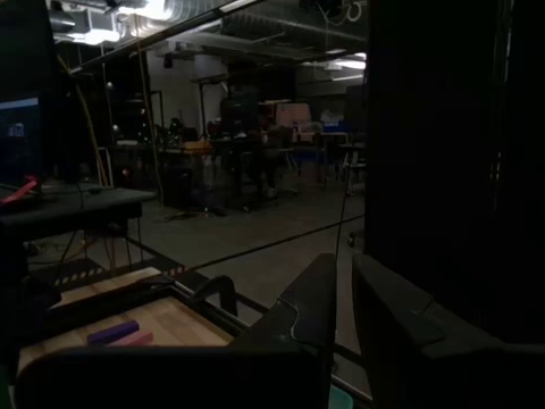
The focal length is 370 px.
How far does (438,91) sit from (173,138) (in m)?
4.399

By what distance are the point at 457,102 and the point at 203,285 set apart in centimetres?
119.0

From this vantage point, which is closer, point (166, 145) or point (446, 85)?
point (446, 85)

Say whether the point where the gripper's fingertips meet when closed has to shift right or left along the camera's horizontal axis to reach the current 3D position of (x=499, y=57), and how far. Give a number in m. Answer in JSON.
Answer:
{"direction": "right", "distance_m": 0.793}

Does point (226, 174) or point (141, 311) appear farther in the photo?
point (226, 174)

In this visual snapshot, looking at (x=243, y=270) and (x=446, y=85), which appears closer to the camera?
(x=446, y=85)

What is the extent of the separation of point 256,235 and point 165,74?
9.961 ft

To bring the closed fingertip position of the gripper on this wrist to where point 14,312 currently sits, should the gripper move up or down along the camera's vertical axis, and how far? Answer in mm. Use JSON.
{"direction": "down", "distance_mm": 98}

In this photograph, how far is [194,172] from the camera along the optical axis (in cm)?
505.0

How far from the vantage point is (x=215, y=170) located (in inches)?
198.05

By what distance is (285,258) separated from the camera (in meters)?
3.255

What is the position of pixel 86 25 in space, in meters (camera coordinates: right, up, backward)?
(-2.153, 2.090, -4.527)

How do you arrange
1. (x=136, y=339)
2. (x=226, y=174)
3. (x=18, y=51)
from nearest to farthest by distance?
(x=136, y=339)
(x=18, y=51)
(x=226, y=174)

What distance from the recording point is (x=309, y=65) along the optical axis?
5.751m

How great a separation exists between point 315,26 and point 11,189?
5025mm

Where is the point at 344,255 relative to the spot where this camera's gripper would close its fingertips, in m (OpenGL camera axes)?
(0.625, -0.431, -3.133)

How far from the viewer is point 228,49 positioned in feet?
17.934

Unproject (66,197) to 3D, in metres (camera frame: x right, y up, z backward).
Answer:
(-0.560, 0.020, -1.067)

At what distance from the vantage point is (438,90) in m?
1.395

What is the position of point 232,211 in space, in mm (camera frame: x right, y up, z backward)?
(-498, -95, -4787)

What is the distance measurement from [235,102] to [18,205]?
424.6cm

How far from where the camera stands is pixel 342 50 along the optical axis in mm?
5656

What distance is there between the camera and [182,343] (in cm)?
60.6

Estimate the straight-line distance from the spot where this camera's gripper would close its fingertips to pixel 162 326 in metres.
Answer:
0.621

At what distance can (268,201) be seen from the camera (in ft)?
17.042

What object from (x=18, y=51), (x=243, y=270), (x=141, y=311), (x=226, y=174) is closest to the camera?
(x=141, y=311)

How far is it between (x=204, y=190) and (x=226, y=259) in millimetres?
1896
